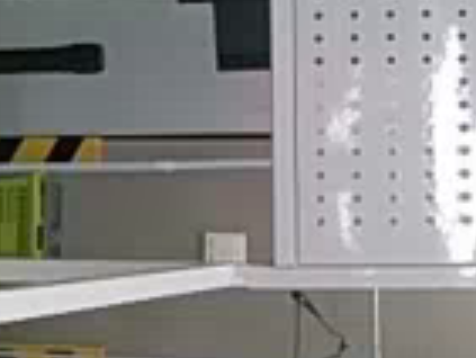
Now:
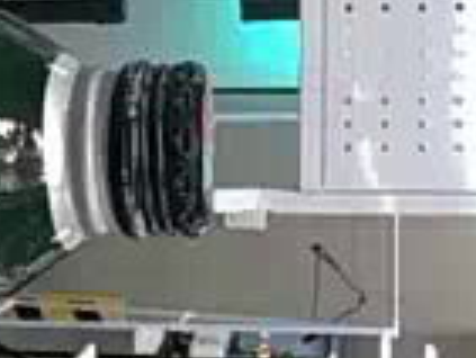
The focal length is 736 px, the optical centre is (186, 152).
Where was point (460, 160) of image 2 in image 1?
[433, 234]
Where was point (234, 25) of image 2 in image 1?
[211, 74]
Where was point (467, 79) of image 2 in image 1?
[437, 152]
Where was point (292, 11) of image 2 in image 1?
[267, 62]
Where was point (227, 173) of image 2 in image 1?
[206, 220]
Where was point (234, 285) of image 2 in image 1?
[215, 332]
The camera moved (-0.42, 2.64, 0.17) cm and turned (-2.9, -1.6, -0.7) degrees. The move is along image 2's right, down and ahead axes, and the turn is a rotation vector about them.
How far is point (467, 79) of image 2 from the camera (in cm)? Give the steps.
In image 1: (437, 152)
Lens distortion: small
Corrected for the turn = (437, 152) rotated by (2.9, 1.6, 0.7) degrees = (461, 118)
Parallax in y = 118 - 79 = 39 px
Pixels from centre = 118 - 152 = -34 px
Depth = (focal length · move down - pixels from centre · move ahead) / parallax = (736 · 2.64 - (-34) · 0.17) / 39 = (1943.04 - (-5.78)) / 39 = 1948.82 / 39 = 50.0 cm
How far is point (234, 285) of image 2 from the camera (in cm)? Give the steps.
In image 1: (215, 332)
Lens distortion: small
Corrected for the turn = (215, 332) rotated by (2.9, 1.6, 0.7) degrees = (233, 294)
Parallax in y = 294 - 285 = 9 px, too small to triangulate
Depth by eye ≈ 217.3 cm
